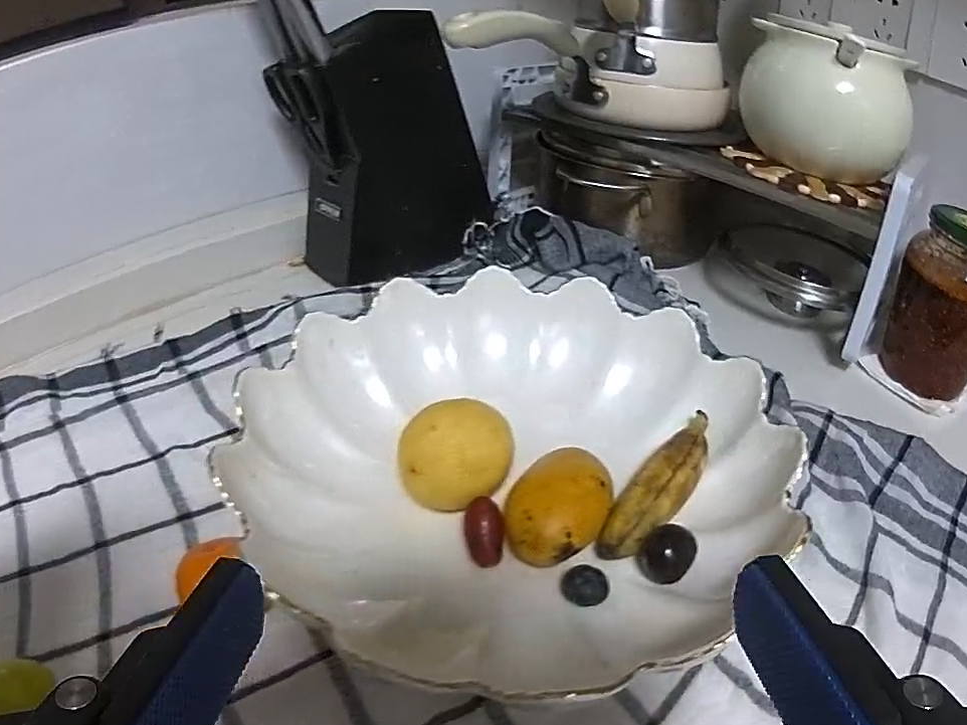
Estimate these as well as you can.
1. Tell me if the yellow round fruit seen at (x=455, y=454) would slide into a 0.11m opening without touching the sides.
Yes
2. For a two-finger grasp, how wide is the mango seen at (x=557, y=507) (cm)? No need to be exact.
Roughly 6cm
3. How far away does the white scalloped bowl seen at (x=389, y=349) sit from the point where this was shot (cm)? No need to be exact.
Roughly 38cm
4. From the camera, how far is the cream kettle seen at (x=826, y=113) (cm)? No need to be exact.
Roughly 41cm
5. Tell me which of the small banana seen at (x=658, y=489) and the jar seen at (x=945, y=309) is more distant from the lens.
The jar
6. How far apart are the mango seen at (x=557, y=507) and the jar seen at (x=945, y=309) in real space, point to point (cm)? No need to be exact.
Roughly 35cm
